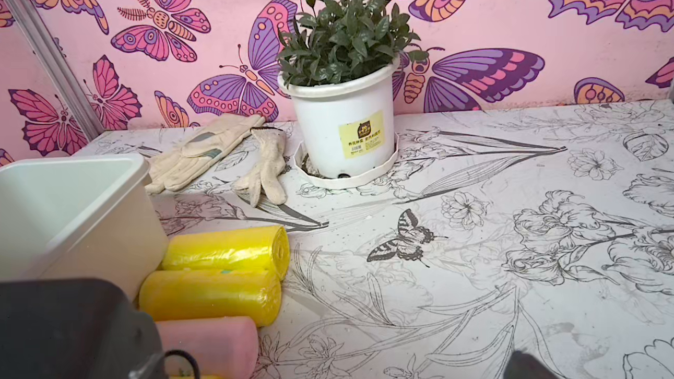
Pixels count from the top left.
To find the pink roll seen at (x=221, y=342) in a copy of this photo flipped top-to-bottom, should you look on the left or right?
Left.
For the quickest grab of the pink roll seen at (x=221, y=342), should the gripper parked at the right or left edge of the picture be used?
Left.
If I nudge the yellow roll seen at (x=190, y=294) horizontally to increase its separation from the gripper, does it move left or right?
Left.
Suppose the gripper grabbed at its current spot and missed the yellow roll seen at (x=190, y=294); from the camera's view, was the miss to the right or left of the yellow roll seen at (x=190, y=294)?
Right.
